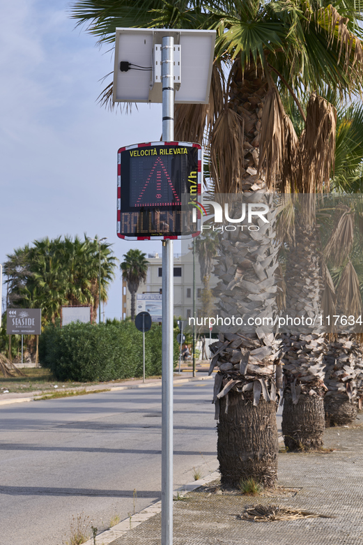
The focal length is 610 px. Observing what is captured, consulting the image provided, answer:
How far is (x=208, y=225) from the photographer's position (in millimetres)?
9074

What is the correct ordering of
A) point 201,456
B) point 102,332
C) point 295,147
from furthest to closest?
point 102,332 > point 201,456 > point 295,147

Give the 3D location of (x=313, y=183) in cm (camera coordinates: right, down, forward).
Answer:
(179, -120, 828)

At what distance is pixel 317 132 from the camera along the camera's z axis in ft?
27.0

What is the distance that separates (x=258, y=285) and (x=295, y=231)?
355 centimetres

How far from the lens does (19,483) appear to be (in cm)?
828

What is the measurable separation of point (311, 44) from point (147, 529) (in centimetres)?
586

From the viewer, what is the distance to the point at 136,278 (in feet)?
232

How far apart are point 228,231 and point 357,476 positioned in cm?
347

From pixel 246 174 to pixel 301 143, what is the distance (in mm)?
1876

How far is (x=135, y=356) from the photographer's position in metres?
33.6

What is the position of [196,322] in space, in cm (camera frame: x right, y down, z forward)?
(21, 69, 857)

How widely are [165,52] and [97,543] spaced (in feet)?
13.4

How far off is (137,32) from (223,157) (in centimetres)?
237

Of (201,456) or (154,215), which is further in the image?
(201,456)

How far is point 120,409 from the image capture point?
59.1 ft

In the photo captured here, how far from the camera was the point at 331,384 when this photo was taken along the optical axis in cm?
1252

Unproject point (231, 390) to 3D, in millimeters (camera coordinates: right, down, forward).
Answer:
(562, 1319, 6891)

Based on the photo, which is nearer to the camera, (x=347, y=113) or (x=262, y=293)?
(x=262, y=293)

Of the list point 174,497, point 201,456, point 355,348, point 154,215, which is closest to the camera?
point 154,215

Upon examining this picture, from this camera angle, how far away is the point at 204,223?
26.9 feet

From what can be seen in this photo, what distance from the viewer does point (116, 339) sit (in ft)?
102

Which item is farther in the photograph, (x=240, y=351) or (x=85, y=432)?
(x=85, y=432)
